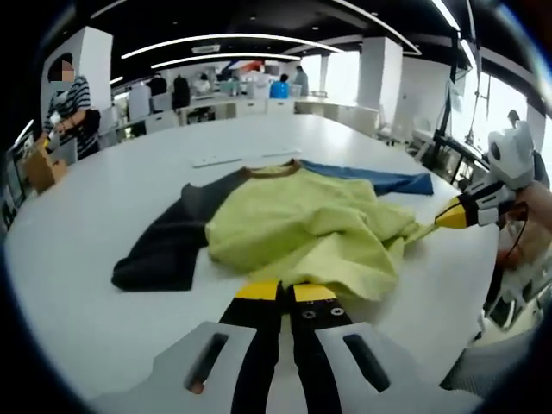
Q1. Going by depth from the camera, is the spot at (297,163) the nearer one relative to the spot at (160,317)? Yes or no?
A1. no

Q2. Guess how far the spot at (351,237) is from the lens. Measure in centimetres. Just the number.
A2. 15.5

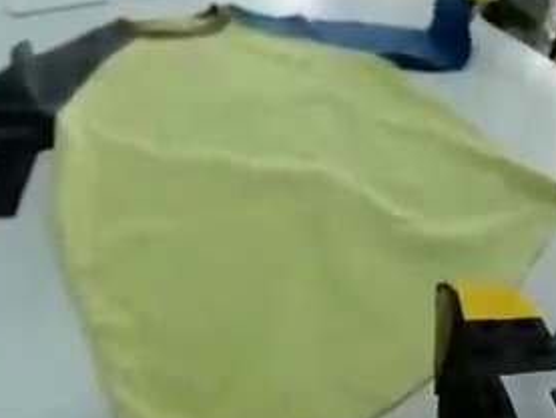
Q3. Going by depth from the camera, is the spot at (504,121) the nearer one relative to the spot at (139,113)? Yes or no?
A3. no

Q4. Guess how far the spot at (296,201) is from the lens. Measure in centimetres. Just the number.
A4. 28.3

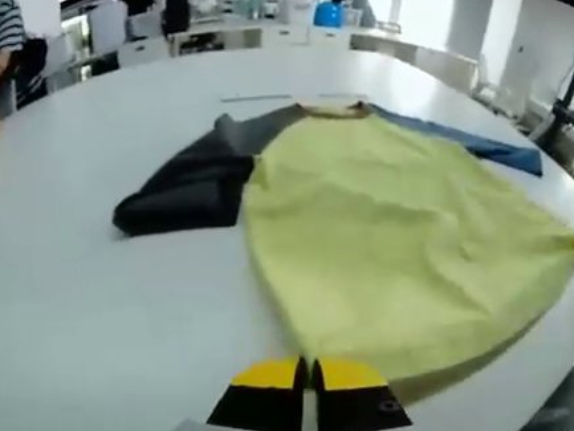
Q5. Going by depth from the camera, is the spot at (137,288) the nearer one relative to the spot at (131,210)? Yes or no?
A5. yes

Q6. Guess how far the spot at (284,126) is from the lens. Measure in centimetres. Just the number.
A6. 38.3

